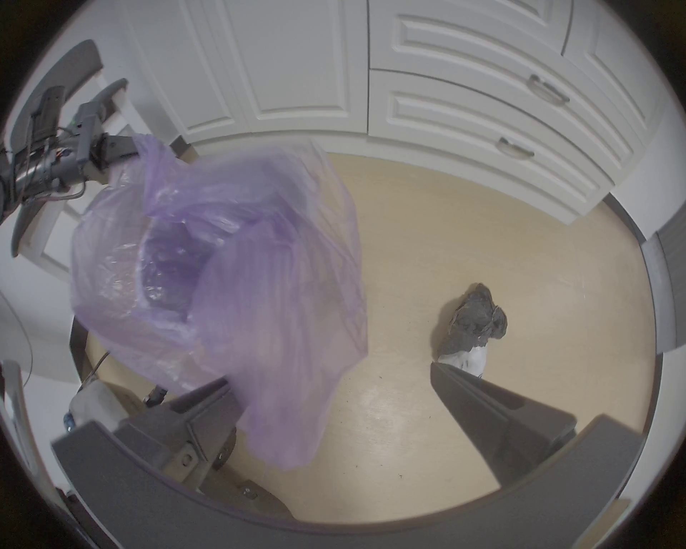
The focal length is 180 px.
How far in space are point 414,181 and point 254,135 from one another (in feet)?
1.861

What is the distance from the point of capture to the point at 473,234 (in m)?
0.403

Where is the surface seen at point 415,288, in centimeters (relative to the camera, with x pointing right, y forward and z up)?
(14.9, 36.2, -2.7)

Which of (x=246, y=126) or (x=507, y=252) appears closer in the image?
(x=507, y=252)

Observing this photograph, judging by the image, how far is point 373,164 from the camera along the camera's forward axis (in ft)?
1.685

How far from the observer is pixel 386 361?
315mm

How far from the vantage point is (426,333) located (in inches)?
12.88

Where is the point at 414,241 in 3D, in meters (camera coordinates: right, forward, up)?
(0.163, 0.403, 0.076)

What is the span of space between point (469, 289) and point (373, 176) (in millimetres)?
390

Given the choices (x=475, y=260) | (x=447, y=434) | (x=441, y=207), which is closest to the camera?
(x=447, y=434)

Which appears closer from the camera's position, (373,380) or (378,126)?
(373,380)

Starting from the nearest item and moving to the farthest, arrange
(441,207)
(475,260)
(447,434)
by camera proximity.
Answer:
(447,434)
(475,260)
(441,207)

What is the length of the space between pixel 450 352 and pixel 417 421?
144 millimetres

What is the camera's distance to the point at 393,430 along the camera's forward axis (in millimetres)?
265

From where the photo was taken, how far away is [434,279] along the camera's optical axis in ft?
1.203

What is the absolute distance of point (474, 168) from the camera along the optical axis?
426 millimetres

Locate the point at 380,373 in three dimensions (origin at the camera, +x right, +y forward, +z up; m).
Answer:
(0.069, 0.307, -0.177)

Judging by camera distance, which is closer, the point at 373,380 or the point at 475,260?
the point at 373,380

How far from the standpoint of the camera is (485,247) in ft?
1.270

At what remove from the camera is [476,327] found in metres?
0.250

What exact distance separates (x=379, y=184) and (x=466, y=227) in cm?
25.7

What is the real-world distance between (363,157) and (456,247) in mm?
394

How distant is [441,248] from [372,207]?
0.638ft
